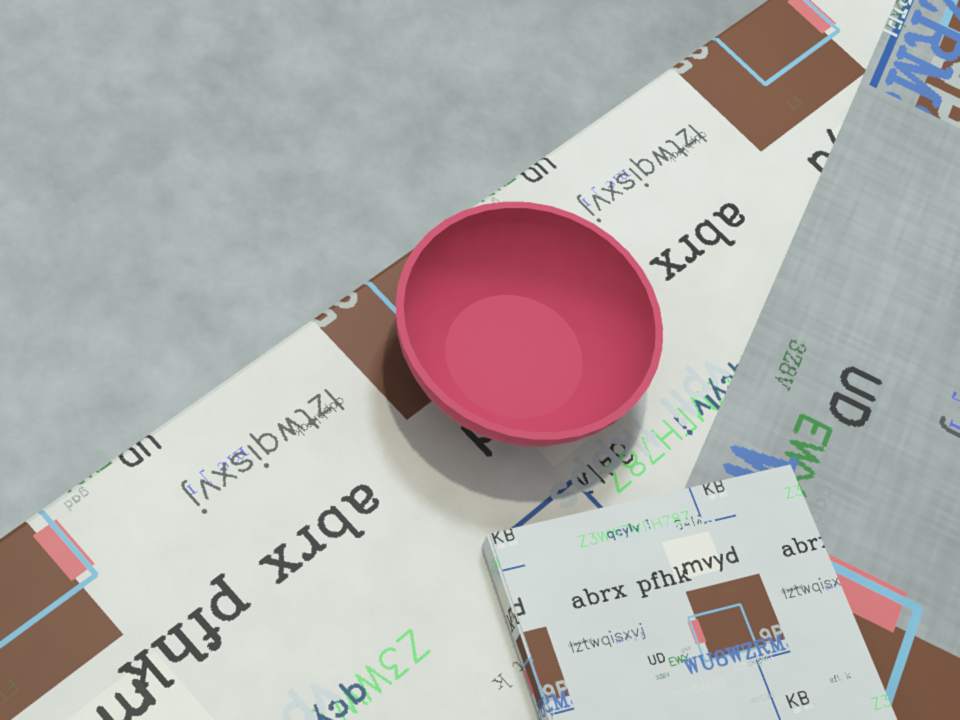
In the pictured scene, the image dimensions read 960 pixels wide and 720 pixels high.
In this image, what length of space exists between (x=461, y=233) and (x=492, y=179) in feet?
3.731

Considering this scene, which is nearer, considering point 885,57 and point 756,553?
point 756,553

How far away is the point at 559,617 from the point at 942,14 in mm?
370

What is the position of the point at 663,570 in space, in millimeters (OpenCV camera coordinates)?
(68, 78, 685)

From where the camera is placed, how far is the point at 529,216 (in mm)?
726

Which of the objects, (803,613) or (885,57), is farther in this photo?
(885,57)

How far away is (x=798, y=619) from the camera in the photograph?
0.686 metres

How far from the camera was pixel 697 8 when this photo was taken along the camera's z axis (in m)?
2.009

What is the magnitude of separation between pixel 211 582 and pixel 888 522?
26.6cm

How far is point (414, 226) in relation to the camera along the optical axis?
1806 millimetres

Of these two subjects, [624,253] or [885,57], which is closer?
[624,253]

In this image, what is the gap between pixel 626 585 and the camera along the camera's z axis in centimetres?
68.0

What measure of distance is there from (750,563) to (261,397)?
0.642 ft

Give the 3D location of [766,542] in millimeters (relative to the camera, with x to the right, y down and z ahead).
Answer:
(109, 69, 699)

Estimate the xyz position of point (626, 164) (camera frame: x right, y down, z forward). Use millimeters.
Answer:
(63, -83, 786)

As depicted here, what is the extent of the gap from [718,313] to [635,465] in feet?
0.269

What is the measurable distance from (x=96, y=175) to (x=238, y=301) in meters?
0.190

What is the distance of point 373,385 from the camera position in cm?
71.2

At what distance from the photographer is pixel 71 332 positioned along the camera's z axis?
168.2 centimetres

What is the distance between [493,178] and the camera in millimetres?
1851

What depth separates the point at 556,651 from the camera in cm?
66.2
